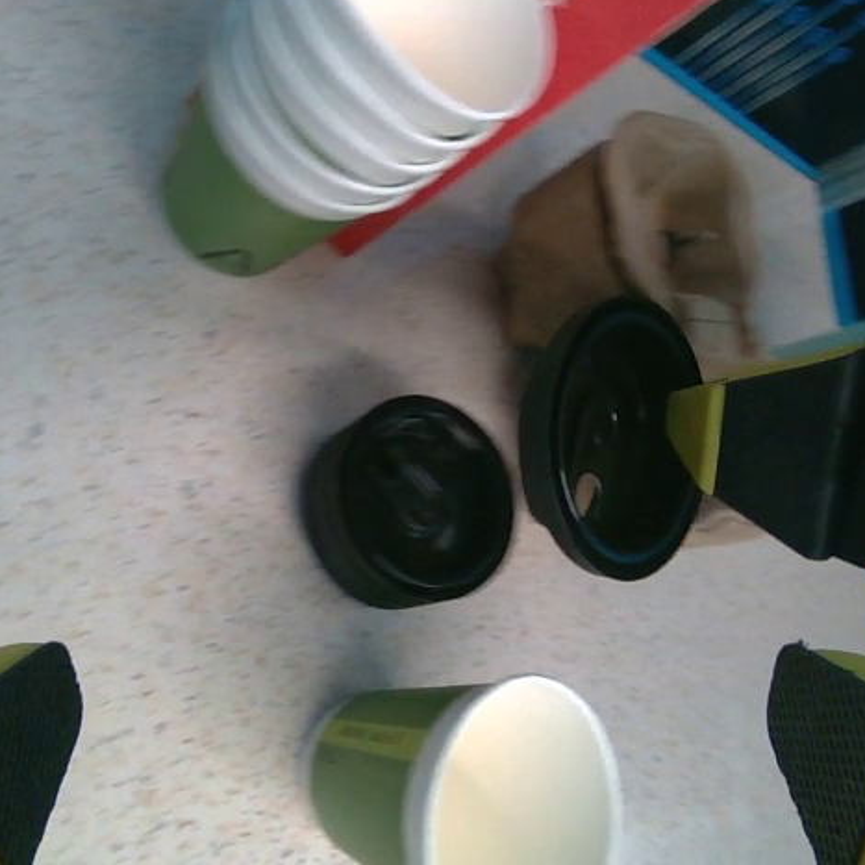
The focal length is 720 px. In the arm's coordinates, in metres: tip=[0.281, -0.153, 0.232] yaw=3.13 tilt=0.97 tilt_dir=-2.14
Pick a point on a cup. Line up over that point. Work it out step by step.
Cup: at (497, 773)
Spot straight below the gripper: (56, 653)
Gap right in the image ≈ 0.136 m
Gap up in the image ≈ -0.039 m
Image right, in the arm's axes = (cos(yaw), sin(yaw)) = (cos(3.13), sin(3.13)) = (-1.000, 0.012)
Image up, in the arm's axes = (-sin(yaw), cos(yaw)) = (-0.012, -1.000)
Move = gap right * image right + gap up * image up = 0.136 * (-1.000, 0.012) + (-0.039) * (-0.012, -1.000) = (-0.136, 0.041) m
Target = tip + move = (0.281, -0.153) + (-0.136, 0.041) = (0.145, -0.112) m
Length of the move = sqrt((-0.136)^2 + 0.041^2) = 0.142 m
Lined up already (within 0.02 m)? 0.142 >= 0.02, so no
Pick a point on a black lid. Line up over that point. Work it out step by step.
Black lid: at (608, 486)
Spot straight below the gripper: (56, 653)
Gap right in the image ≈ 0.145 m
Gap up in the image ≈ 0.060 m
Image right, in the arm's axes = (cos(yaw), sin(yaw)) = (cos(3.13), sin(3.13)) = (-1.000, 0.012)
Image up, in the arm's axes = (-sin(yaw), cos(yaw)) = (-0.012, -1.000)
Move = gap right * image right + gap up * image up = 0.145 * (-1.000, 0.012) + 0.060 * (-0.012, -1.000) = (-0.146, -0.058) m
Target = tip + move = (0.281, -0.153) + (-0.146, -0.058) = (0.135, -0.211) m
Length of the move = sqrt((-0.146)^2 + (-0.058)^2) = 0.157 m
Lined up already (within 0.02 m)? 0.157 >= 0.02, so no
